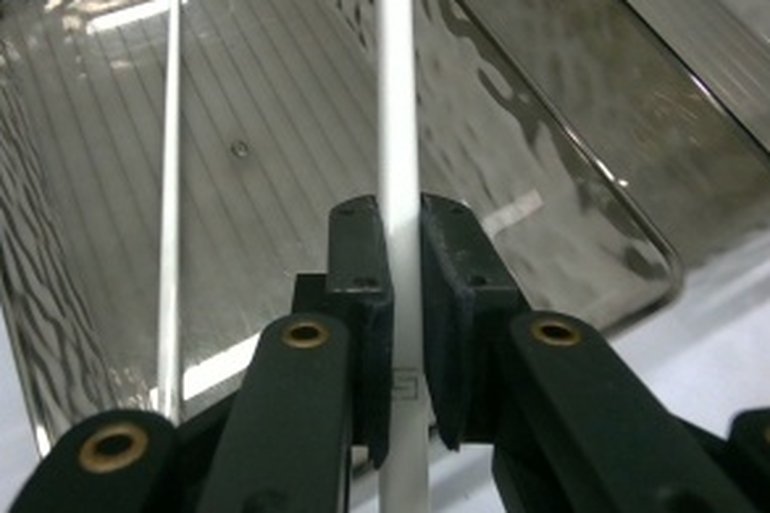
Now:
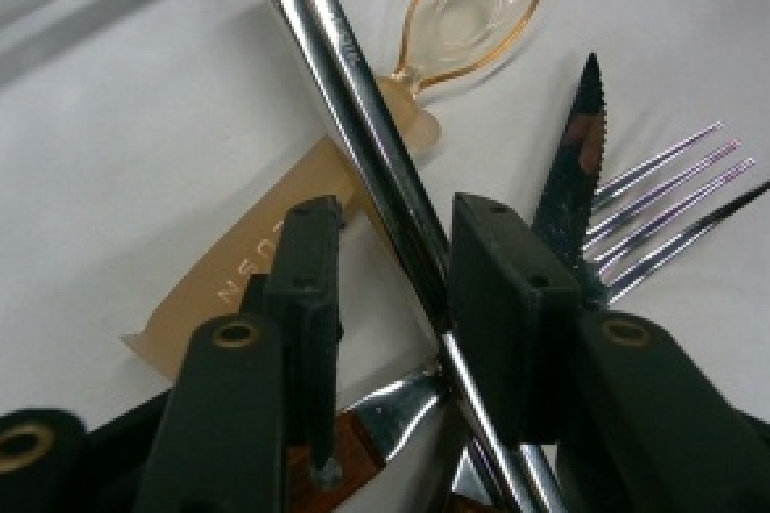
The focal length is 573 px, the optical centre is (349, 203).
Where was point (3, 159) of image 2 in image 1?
[751, 359]
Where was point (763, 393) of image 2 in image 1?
out of view
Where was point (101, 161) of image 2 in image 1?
out of view
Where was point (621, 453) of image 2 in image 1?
on the gripper
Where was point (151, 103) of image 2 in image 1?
out of view
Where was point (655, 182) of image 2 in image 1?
out of view
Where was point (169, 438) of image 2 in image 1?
on the gripper
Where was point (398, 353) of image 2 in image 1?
out of view
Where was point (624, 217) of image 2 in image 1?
out of view
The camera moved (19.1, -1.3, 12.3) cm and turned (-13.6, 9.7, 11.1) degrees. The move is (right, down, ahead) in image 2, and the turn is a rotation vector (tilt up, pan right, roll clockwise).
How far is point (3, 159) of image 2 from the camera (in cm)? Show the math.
Same point in image 1: (751, 359)
Lens distortion: small
Without the rotation = (751, 359) rotated by (13.6, -9.7, -11.1) degrees = (622, 150)
Shift in x = 622 - 3 = 619 px
Pixels from centre = 622 - 349 = 273 px
Depth = (focal length * move right - pixels from centre * move ahead) / shift = (573 * 19.1 - 273 * 12.3) / 619 = (10944.3 - 3357.9) / 619 = 7586.4 / 619 = 12.3 cm
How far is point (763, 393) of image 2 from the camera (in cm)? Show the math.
Same point in image 1: out of view, so can't triangulate
Estimated depth: about 13.4 cm
